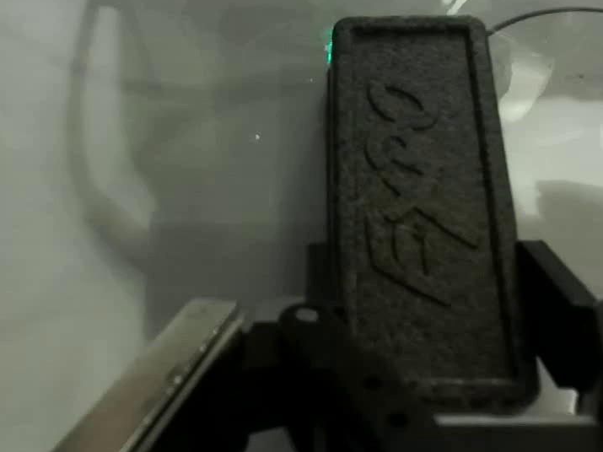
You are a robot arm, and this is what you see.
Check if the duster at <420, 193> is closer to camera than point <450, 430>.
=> No
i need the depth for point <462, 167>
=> 16.4 centimetres
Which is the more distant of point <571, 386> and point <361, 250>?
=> Point <361, 250>
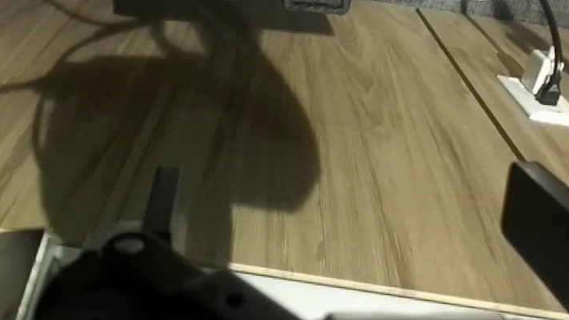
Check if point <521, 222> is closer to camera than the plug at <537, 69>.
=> Yes
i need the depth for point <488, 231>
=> 57.3 centimetres
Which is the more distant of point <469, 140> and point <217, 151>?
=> Point <469, 140>
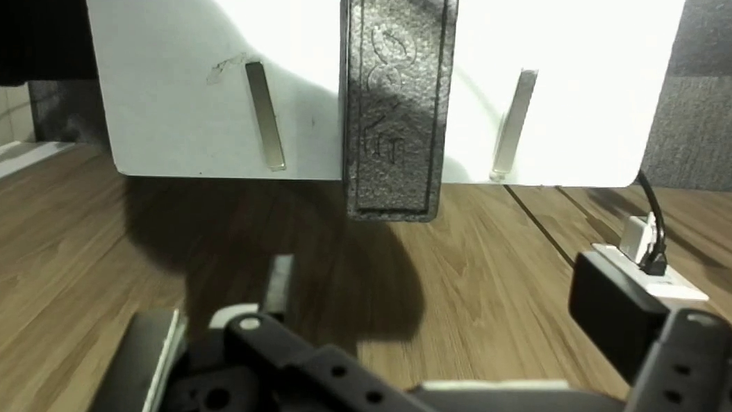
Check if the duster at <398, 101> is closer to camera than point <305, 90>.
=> Yes
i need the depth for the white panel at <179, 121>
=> 29.3 centimetres
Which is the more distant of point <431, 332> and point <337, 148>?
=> Point <431, 332>
